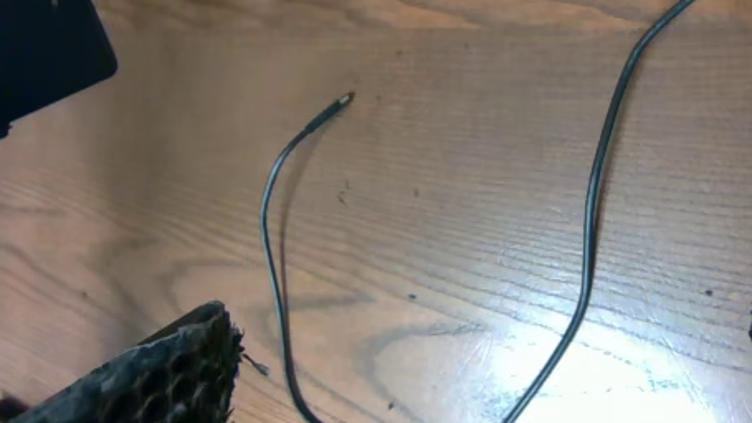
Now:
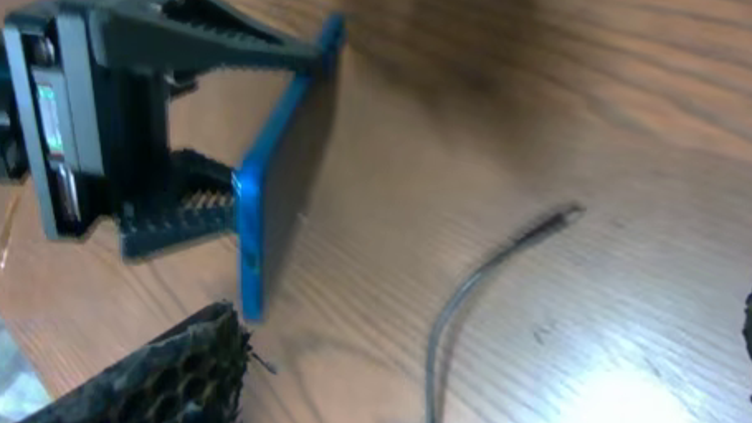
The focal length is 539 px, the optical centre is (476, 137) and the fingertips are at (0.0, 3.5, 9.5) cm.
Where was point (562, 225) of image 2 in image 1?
[341, 110]
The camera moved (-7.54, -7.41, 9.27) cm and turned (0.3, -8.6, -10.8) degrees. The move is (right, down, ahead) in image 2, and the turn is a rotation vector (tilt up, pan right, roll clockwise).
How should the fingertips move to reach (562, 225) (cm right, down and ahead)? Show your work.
Match in image 1: (341, 110)
Lens distortion: small
Without the rotation = (341, 110) rotated by (-0.3, 8.6, 10.8) degrees = (431, 97)
Parallax in x = 431 − 562 = -131 px
Pixels from centre = 431 − 476 = -45 px
Depth = (focal length × move right − pixels from centre × move ahead) / parallax = (539 × (-7.54) − (-45) × 9.27) / (-131) = (-4064.06 − (-417.15)) / (-131) = -3646.91 / (-131) = 27.8 cm
Right of the camera = (x − centre x) × depth / focal length = (562 − 476) × 27.8 / 539 = 4.4 cm
Down from the camera = (y − centre y) × depth / focal length = (225 − 137) × 27.8 / 539 = 4.5 cm
Offset = (right, down, depth) − fingertips = (4.4, 4.5, 27.8) − (0.0, 3.5, 9.5) = (4.4, 1.0, 18.3) cm
Between the fingers? no
